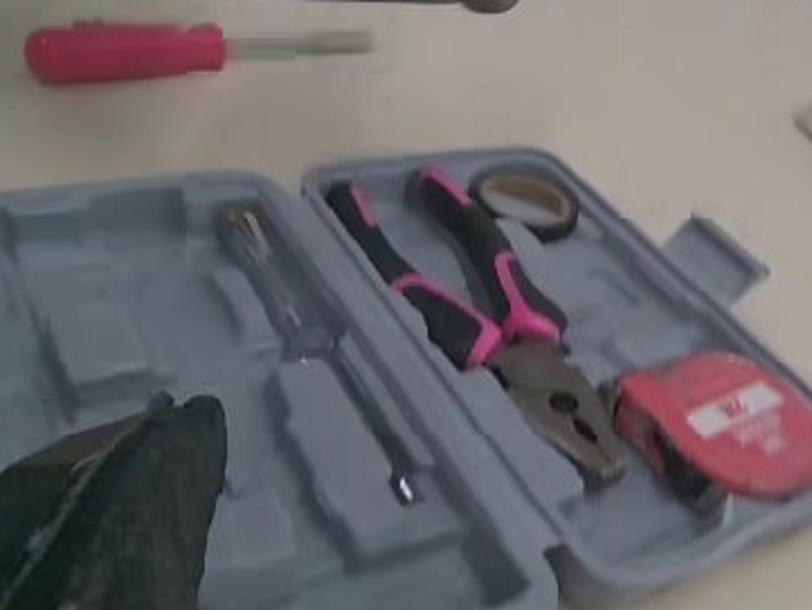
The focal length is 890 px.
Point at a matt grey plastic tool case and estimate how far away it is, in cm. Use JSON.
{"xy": [61, 302], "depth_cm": 24.8}
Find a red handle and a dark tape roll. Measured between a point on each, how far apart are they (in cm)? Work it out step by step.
Red handle: pixel (93, 50), depth ≈ 36.8 cm
Dark tape roll: pixel (531, 185), depth ≈ 35.9 cm
Difference in the image plane ≈ 19.2 cm
Depth difference = 36.8 − 35.9 = 0.9 cm
Distance = √(difference in the image plane² + depth difference²) = √(19.2² + 0.9²) = 19.2 cm
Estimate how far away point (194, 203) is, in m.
0.296
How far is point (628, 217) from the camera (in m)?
0.379
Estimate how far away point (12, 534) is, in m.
0.064
